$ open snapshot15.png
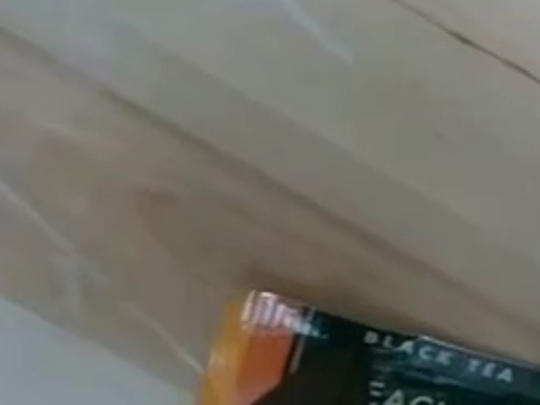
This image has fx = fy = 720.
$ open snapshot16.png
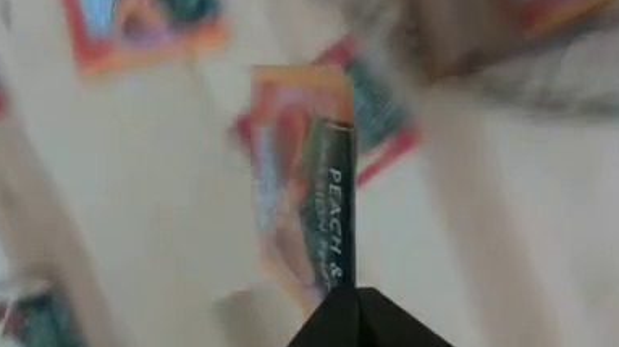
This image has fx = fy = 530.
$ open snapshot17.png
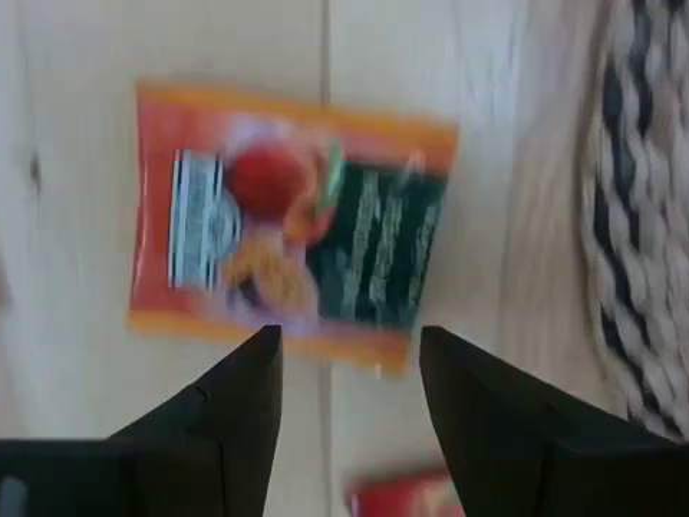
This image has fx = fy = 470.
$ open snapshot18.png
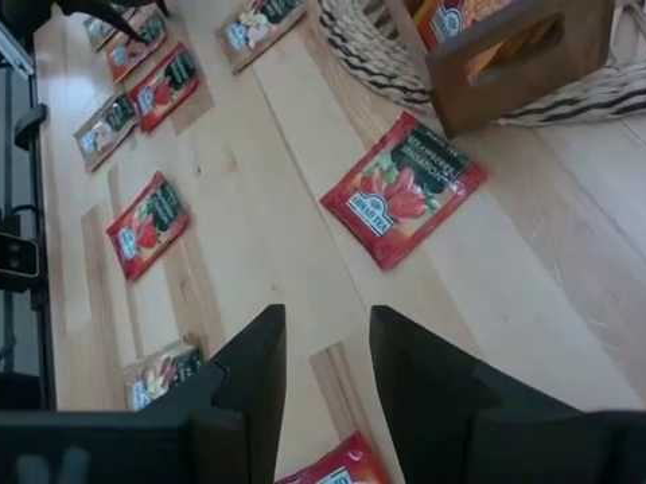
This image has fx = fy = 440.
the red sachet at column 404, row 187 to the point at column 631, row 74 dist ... 117 millimetres.
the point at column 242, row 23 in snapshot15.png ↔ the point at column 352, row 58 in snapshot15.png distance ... 13 millimetres.
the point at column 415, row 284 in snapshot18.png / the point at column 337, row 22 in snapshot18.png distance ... 201 millimetres.
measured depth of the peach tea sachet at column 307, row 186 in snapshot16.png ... 124 millimetres.
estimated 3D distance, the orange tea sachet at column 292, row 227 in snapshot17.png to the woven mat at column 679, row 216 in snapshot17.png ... 88 millimetres.
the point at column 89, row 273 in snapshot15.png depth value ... 95 millimetres.
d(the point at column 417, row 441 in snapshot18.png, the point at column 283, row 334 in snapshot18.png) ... 33 millimetres.
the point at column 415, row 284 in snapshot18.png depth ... 239 millimetres.
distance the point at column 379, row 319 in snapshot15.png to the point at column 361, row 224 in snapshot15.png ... 13 millimetres.
